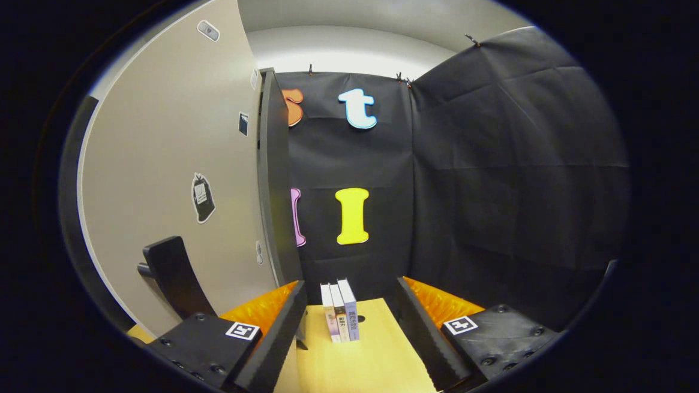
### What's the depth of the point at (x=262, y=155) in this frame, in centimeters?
roughly 35.5 cm

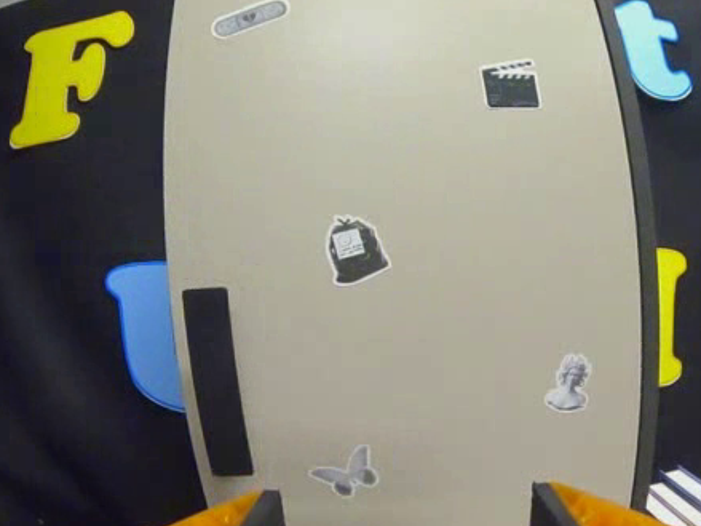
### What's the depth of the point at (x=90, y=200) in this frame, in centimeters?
roughly 83.7 cm

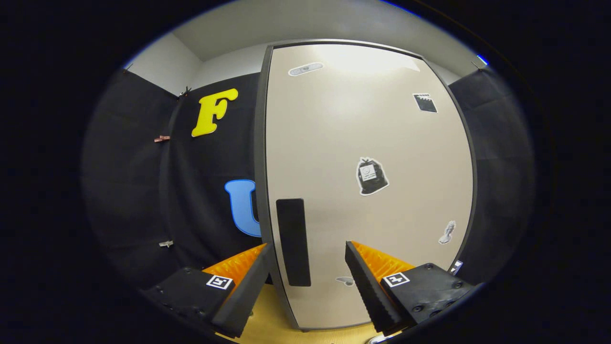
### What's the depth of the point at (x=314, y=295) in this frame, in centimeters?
roughly 17.4 cm

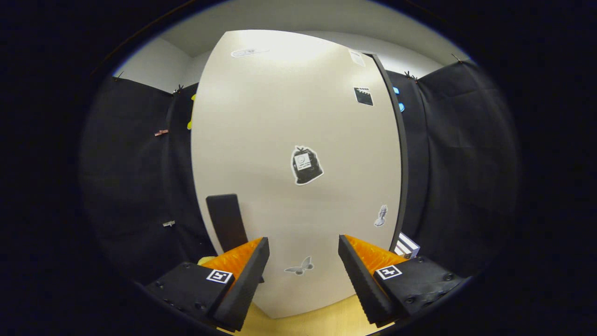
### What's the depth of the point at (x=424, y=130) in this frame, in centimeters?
roughly 74.3 cm

